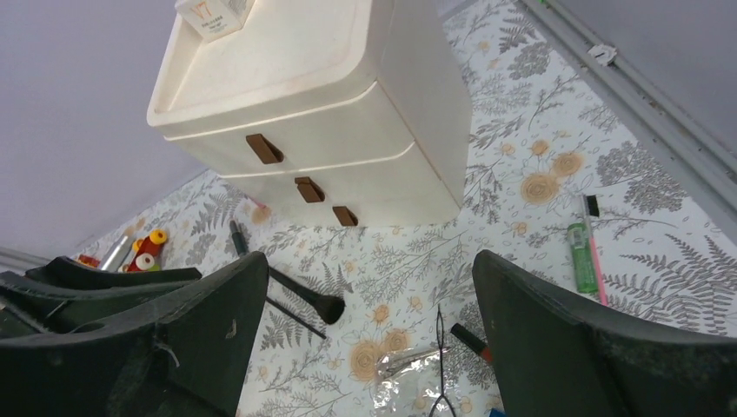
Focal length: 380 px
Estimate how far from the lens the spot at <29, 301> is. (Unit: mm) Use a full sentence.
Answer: In this image, the depth of the spot at <29, 301> is roughly 233 mm.
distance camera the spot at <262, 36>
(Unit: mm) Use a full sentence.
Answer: From where the picture was taken, the spot at <262, 36> is about 373 mm away.
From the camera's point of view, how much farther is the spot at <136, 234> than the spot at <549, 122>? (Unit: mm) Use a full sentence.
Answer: The spot at <136, 234> is farther from the camera than the spot at <549, 122> by 329 mm.
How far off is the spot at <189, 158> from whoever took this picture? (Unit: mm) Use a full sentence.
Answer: The camera sees the spot at <189, 158> at a depth of 758 mm.
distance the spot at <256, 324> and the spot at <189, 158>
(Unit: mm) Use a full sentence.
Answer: The segment joining the spot at <256, 324> and the spot at <189, 158> has a length of 720 mm.
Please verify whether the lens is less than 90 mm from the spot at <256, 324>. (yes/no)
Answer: no
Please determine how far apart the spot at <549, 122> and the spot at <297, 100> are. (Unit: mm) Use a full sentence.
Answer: In the real scene, the spot at <549, 122> and the spot at <297, 100> are separated by 320 mm, point to point.
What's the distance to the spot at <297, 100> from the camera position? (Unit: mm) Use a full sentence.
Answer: The spot at <297, 100> lies at roughly 296 mm from the camera.
